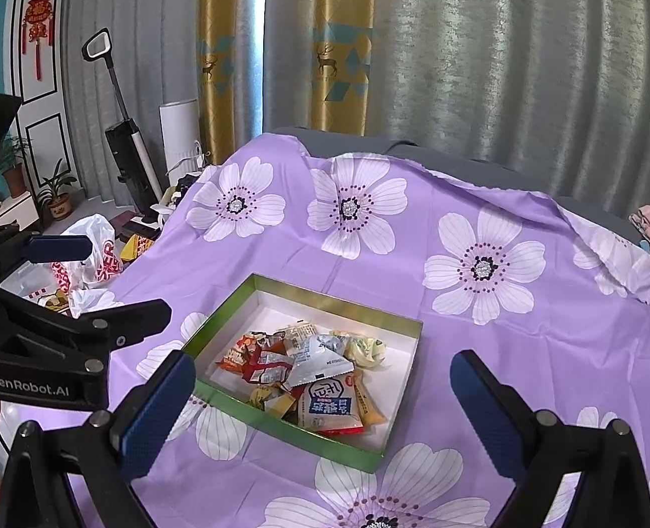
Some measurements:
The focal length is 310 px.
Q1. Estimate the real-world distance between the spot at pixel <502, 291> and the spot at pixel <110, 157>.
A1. 209.4 cm

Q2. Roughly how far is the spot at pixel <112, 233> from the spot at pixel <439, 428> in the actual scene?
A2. 93.3 cm

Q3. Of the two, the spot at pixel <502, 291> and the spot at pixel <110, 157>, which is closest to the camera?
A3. the spot at pixel <502, 291>

